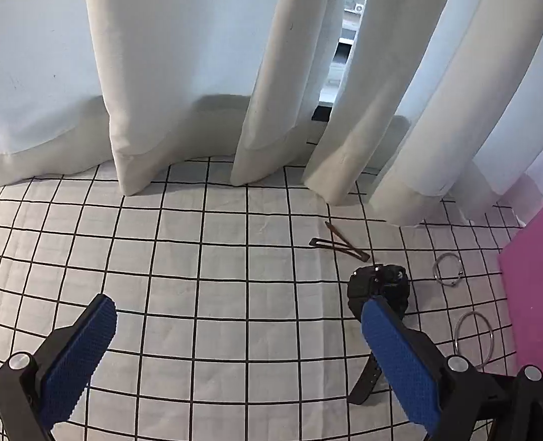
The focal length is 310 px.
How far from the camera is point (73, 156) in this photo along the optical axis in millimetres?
309

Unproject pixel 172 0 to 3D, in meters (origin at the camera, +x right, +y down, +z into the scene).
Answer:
(-0.070, -0.165, 0.179)

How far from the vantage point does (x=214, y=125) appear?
33.7 centimetres

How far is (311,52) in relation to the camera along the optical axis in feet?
0.758

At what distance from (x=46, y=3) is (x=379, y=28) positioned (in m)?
0.283

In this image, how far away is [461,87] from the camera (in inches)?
8.14

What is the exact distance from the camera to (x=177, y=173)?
351mm

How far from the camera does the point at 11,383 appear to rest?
4.8 centimetres

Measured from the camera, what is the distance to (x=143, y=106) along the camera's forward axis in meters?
0.238

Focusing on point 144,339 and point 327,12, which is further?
point 144,339

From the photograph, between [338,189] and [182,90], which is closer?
[182,90]

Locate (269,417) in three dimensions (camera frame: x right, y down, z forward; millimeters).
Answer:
(2, 169, 226)

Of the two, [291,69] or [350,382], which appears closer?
[291,69]

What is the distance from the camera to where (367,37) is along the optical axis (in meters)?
0.219

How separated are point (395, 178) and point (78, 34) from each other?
0.352 meters

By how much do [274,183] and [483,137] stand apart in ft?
0.795

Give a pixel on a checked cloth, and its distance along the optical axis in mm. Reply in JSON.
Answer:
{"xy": [189, 277], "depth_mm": 285}

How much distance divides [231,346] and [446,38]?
1.153ft
